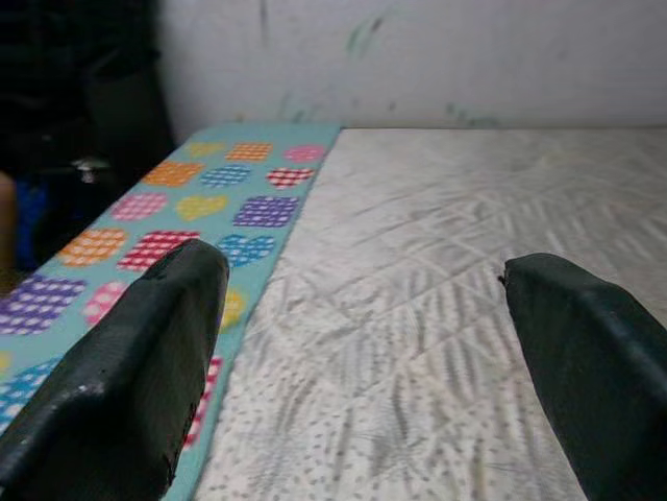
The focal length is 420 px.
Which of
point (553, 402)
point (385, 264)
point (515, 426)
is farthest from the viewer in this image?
point (385, 264)

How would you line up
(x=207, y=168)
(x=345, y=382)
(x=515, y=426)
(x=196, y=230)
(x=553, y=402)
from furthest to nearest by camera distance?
(x=207, y=168) → (x=196, y=230) → (x=345, y=382) → (x=515, y=426) → (x=553, y=402)

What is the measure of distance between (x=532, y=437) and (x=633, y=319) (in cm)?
49.5

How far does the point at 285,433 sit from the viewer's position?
0.51m

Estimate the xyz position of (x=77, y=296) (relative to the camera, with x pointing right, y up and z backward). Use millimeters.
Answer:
(-454, -88, -747)

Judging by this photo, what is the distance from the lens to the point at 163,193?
3.452 feet

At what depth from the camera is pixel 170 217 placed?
3.138ft

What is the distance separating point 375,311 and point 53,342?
502 mm

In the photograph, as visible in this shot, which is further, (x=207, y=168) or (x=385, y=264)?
(x=207, y=168)

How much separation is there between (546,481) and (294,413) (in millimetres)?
286

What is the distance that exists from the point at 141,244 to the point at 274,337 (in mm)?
412

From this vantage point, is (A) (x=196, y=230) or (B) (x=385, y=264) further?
(A) (x=196, y=230)

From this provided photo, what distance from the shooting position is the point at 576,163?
1.07m

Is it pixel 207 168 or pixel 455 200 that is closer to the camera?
pixel 455 200

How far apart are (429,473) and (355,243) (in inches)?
17.90

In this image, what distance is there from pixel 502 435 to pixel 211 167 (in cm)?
96.0

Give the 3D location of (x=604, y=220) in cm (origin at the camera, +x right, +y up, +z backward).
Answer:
(53.7, 5.2, -84.4)

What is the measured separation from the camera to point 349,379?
0.56m

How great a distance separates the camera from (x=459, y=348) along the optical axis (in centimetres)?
59.5

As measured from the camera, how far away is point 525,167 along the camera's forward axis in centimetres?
106.3

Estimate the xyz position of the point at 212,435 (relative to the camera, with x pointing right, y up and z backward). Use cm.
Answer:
(-14.7, -22.5, -50.6)

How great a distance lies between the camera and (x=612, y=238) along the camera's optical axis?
2.601 ft

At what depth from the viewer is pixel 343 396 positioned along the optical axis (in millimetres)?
544
